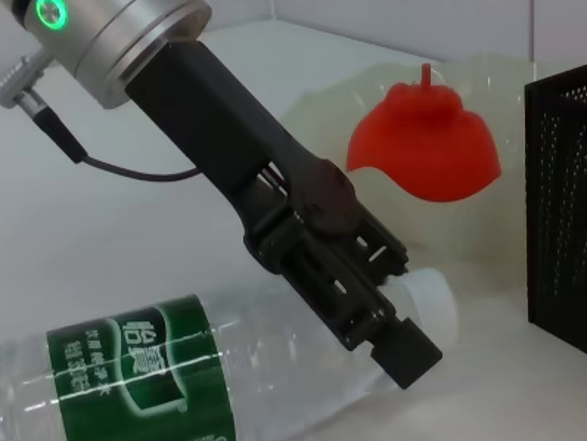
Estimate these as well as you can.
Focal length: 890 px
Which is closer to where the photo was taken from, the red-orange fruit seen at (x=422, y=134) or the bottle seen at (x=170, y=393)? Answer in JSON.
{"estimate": "bottle"}
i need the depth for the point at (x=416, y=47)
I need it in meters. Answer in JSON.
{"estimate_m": 0.817}
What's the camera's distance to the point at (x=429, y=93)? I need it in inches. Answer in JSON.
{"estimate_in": 19.0}
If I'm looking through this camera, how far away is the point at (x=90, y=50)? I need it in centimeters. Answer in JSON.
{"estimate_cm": 29.0}
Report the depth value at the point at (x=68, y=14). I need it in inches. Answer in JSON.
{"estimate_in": 11.4}
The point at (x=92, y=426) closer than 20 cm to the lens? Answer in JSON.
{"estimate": false}
